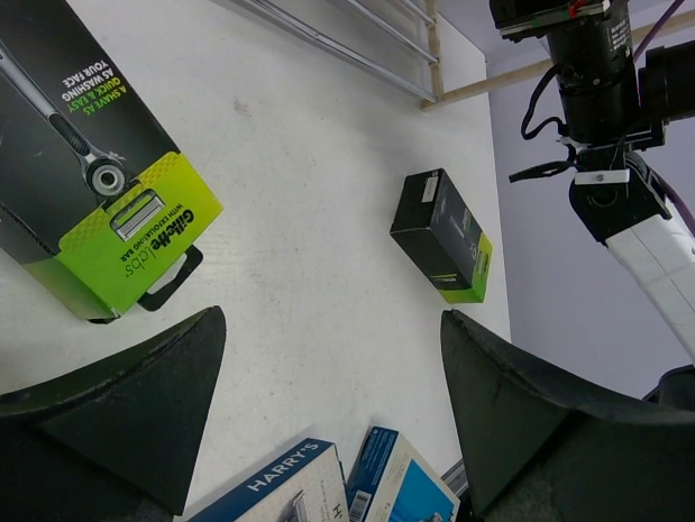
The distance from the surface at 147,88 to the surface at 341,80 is 24 cm.
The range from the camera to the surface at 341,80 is 50 cm.
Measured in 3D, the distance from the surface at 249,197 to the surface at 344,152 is 15 cm.
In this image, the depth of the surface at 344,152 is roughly 49 cm.
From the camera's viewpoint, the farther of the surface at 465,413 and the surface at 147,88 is the surface at 147,88.
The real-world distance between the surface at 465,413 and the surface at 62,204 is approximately 21 cm.
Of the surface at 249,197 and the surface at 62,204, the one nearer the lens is the surface at 62,204.
